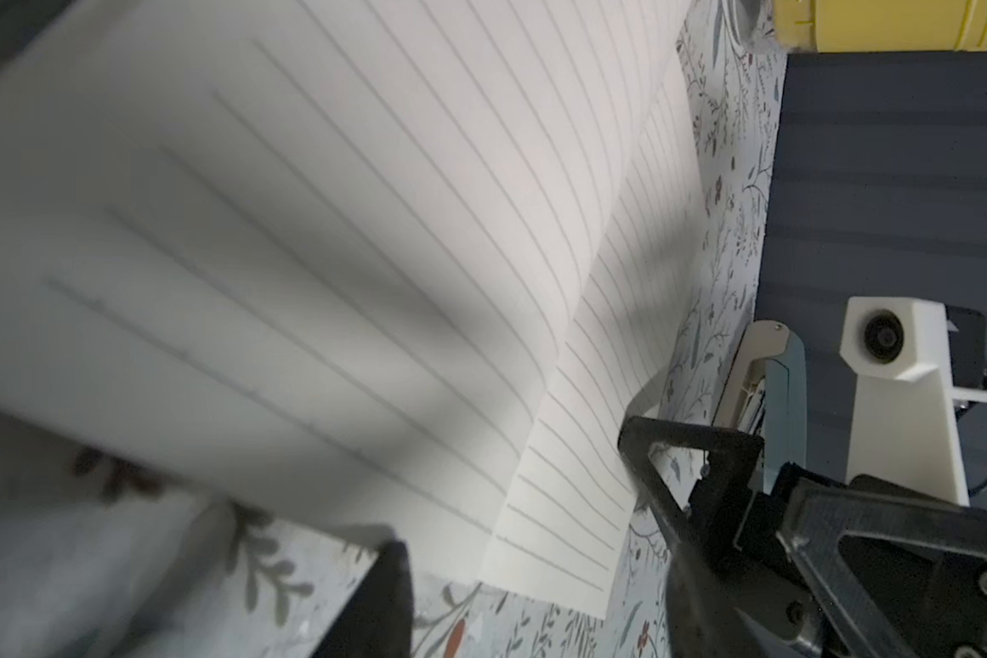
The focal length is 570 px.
Prompt: Please find the distance between the notebook and the gripper's fingertips. Give it in meters. Roughly is fine. Return JSON.
Response: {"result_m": 0.07}

